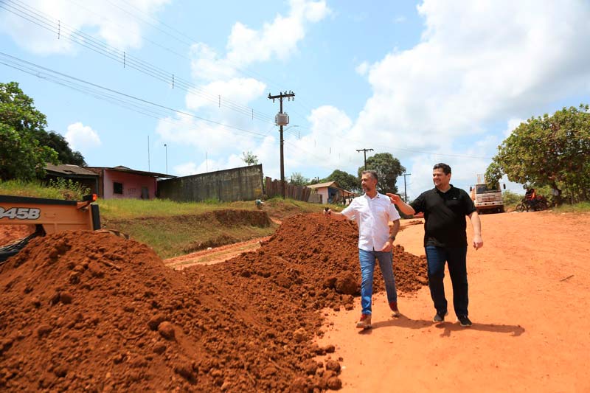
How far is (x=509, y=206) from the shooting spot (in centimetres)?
3359

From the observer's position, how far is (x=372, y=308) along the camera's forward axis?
4836 mm

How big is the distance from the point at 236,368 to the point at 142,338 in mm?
783

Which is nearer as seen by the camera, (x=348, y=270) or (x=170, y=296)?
(x=170, y=296)

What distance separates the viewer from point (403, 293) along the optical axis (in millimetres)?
5352

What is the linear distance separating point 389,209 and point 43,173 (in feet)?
48.2

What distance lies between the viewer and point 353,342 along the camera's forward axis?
391 cm

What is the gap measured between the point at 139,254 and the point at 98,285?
76cm

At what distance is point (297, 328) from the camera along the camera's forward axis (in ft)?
13.9

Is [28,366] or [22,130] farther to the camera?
[22,130]

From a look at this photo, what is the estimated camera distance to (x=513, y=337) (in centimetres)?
360

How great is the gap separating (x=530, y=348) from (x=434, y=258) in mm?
1137

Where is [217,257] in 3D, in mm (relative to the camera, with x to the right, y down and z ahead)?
(-2139, 1683, 10188)

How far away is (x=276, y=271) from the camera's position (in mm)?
5742

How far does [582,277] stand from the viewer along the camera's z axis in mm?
5547

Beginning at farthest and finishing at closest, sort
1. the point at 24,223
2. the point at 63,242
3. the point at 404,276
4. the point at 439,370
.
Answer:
the point at 404,276 → the point at 24,223 → the point at 63,242 → the point at 439,370

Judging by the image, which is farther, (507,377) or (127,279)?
(127,279)

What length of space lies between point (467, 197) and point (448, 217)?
312 millimetres

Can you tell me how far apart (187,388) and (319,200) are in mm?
32122

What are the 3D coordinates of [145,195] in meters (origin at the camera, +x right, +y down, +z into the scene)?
(-10.62, -0.05, 26.34)

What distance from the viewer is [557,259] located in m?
6.71

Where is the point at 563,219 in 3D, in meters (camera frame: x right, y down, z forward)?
(8.81, 0.75, 12.14)

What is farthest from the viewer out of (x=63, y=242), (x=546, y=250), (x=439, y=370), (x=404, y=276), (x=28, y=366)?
(x=546, y=250)
